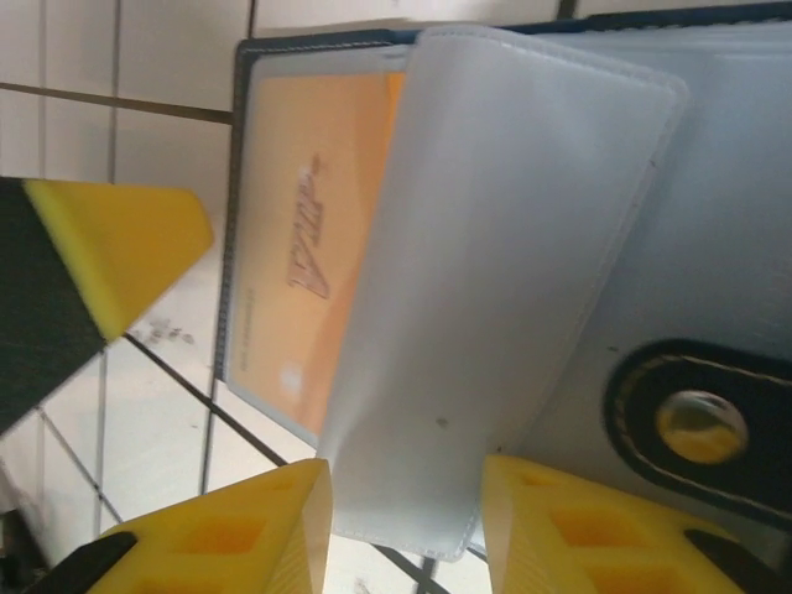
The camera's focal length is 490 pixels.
How long would the card holder @ x=529, y=142 be if I held it up to a ruler (mm)? Format: JSON
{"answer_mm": 98}
Before I do anything, I need to know how wide the card holder @ x=529, y=142 is. Answer in mm. Format: JSON
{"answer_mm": 43}
From where the camera stands, is the beige credit card or the card holder @ x=529, y=142 closer? Format: JSON
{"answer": "card holder"}
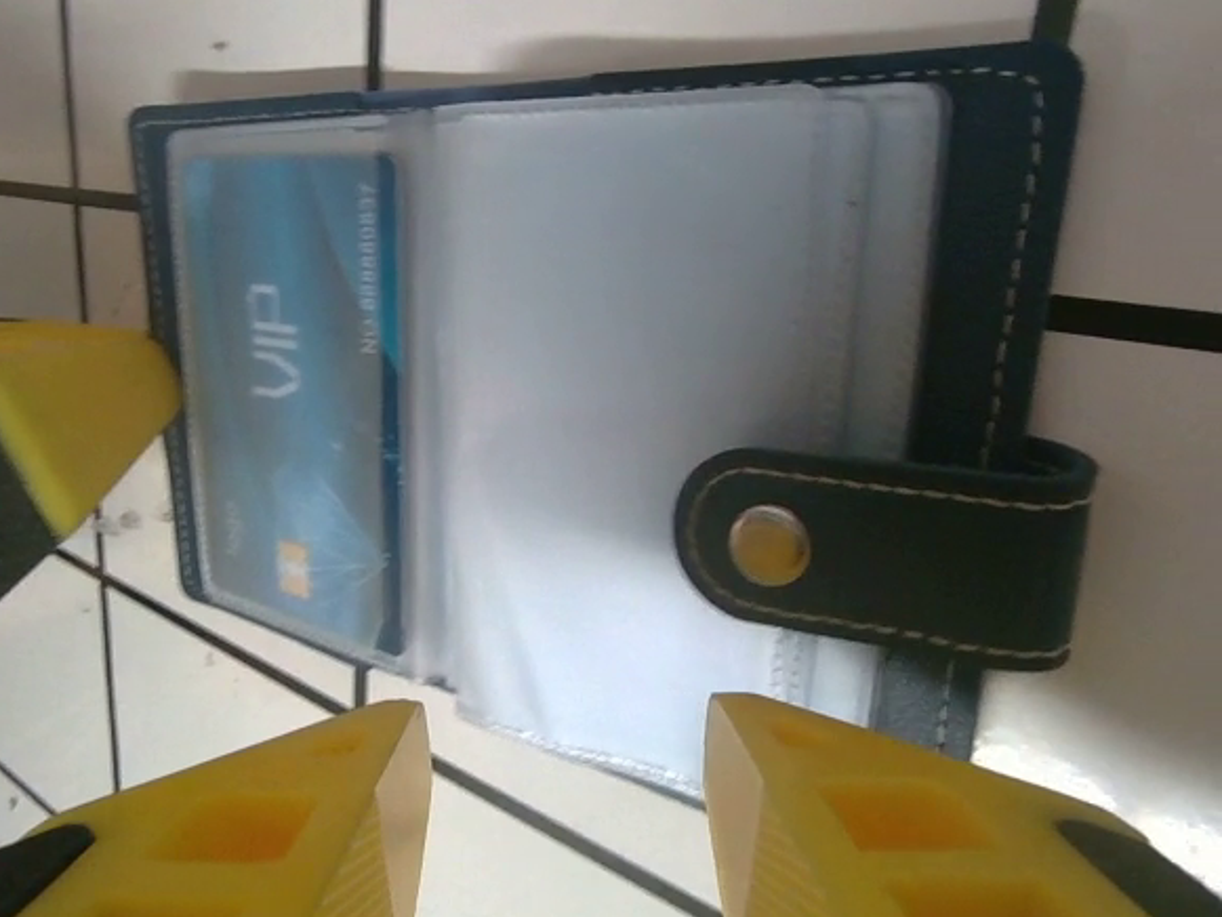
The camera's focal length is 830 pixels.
From where the camera stands, is the blue VIP card or the card holder @ x=659, y=272 closer? Format: JSON
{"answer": "card holder"}
